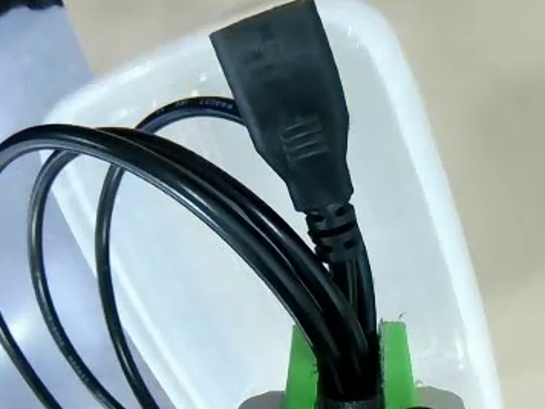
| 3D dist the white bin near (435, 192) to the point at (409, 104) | 44 mm. |
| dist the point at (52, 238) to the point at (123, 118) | 1536 mm. |
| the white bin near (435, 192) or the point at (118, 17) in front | The white bin near (435, 192). |
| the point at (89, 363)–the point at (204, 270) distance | 1808 mm. |
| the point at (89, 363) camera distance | 2006 mm. |
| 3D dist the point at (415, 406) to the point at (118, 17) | 357 mm. |
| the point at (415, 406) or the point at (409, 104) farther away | The point at (409, 104). |
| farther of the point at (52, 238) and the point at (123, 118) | The point at (52, 238). |
